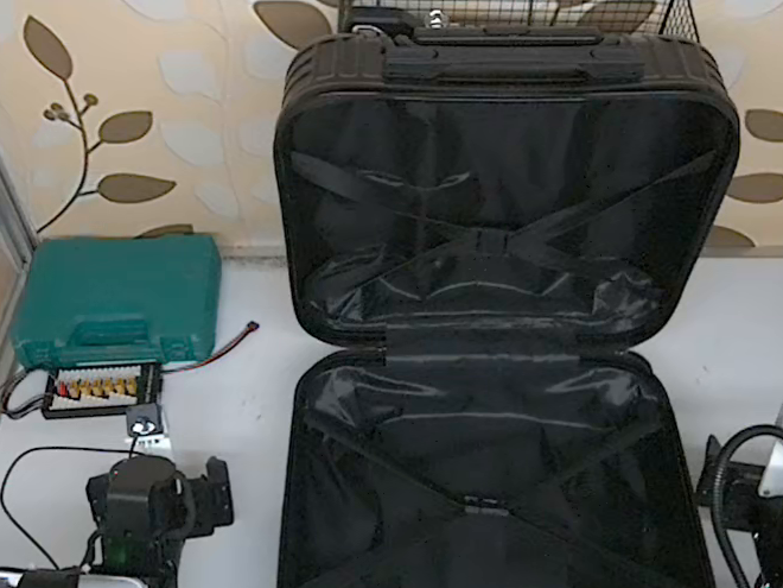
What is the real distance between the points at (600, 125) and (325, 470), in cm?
48.1
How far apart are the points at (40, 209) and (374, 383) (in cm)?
57.1
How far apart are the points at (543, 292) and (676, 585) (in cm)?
37.0
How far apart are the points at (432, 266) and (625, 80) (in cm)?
34.1
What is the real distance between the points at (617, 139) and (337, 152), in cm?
28.6
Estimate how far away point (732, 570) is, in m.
0.736
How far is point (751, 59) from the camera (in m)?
1.038
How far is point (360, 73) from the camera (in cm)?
74.7
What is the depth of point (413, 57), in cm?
74.0
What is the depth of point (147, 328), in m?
1.095
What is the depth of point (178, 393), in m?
1.083
